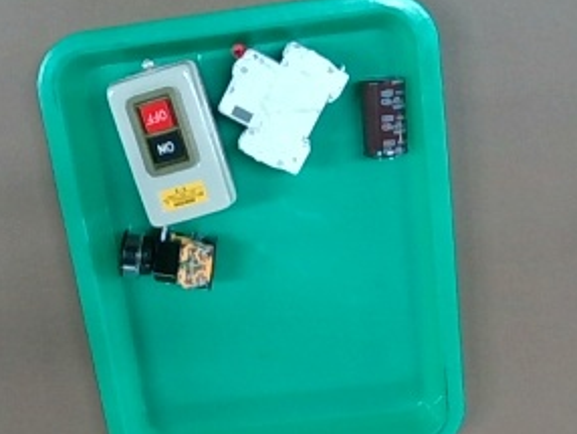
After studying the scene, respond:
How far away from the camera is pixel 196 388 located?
1.972 feet

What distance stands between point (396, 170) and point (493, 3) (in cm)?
12.6

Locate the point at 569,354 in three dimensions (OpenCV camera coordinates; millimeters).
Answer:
(211, 104, 592)

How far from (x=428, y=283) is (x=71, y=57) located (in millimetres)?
291

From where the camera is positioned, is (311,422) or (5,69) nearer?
(5,69)

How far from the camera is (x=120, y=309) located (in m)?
0.57

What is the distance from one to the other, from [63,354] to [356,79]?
30.1 cm

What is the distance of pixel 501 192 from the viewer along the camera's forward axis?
0.56 metres

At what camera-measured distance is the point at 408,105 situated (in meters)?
0.53

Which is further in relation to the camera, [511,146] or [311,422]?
[311,422]

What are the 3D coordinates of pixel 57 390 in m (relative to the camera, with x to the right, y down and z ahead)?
(-0.182, 0.136, 0.601)

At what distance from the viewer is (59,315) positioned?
584 millimetres

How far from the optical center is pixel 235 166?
55.6 cm

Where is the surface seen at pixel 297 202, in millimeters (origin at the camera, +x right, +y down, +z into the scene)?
(6, -10, 562)

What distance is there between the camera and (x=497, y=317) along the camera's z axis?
584 mm

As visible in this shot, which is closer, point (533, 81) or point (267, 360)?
point (533, 81)

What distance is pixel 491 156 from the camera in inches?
21.77

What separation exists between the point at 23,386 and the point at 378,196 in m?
0.31

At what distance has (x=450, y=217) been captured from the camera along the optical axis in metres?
0.54

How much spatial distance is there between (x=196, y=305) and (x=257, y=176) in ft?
0.36

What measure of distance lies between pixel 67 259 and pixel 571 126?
14.60 inches
